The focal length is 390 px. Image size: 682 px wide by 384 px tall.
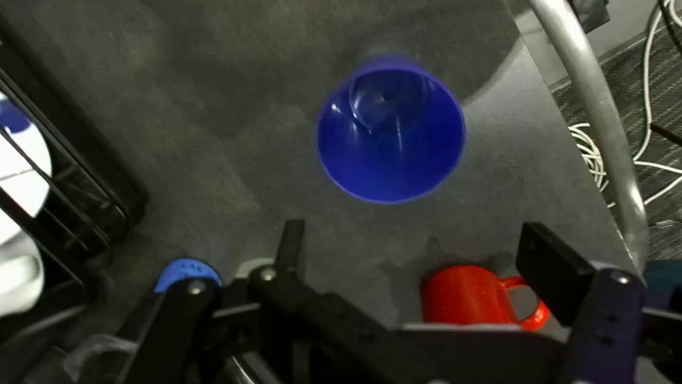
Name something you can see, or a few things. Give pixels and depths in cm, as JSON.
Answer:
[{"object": "blue cup", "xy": [391, 138], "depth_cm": 30.0}, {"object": "red mug", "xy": [467, 296], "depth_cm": 33.0}, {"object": "desk", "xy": [212, 134], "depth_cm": 32.3}]

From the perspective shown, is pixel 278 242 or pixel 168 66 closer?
pixel 168 66

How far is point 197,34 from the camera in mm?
286

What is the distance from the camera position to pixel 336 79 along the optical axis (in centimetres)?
29.3

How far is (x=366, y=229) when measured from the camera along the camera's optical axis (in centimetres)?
35.7

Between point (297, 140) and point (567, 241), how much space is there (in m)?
0.255

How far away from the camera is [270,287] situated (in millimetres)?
108

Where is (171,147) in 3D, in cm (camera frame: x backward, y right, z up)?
(-33.2, -14.5, 3.8)

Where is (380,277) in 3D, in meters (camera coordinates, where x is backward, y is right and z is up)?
(-0.382, 0.038, -0.083)

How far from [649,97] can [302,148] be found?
129.7 centimetres

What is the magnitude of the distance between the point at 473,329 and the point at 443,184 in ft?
0.796

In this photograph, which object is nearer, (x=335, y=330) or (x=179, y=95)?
(x=335, y=330)

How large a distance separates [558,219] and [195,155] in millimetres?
317

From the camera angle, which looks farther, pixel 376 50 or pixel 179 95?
pixel 179 95

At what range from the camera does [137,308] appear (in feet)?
1.140

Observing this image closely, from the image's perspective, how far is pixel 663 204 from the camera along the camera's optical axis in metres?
1.346

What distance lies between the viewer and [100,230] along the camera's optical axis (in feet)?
1.013

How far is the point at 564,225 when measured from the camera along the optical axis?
34.0 cm
